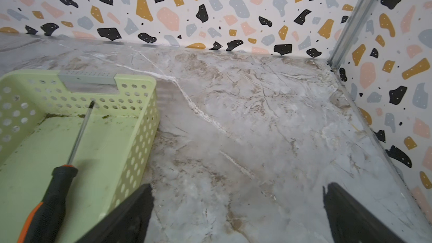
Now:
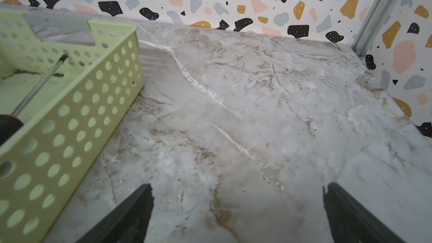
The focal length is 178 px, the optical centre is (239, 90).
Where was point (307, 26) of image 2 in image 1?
[290, 45]
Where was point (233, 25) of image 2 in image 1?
[226, 45]
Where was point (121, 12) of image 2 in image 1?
[120, 37]
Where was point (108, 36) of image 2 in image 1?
[130, 87]
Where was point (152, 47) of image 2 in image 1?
[158, 78]
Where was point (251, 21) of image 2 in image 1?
[241, 42]
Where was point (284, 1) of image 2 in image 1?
[270, 25]
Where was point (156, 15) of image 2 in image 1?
[154, 39]
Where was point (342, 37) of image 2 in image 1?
[320, 53]
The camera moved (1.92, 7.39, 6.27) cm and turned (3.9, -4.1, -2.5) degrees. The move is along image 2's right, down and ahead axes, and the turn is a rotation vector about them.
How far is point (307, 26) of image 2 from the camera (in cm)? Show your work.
In image 1: (290, 45)
Lens distortion: small
With the camera's turn undone = (290, 45) rotated by (-3.9, 4.1, 2.5) degrees = (305, 59)
Disparity in y = 59 - 26 = 33 px
Pixels from centre = 59 - 90 = -31 px
Depth = (focal length · move down - pixels from centre · move ahead) / disparity = (178 · 7.39 - (-31) · 6.27) / 33 = (1315.42 - (-194.37)) / 33 = 1509.79 / 33 = 45.8 cm
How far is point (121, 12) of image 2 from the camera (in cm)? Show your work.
In image 1: (120, 37)
Lens distortion: small, but non-square pixels can throw off triangulation
Depth by eye ≈ 47.0 cm
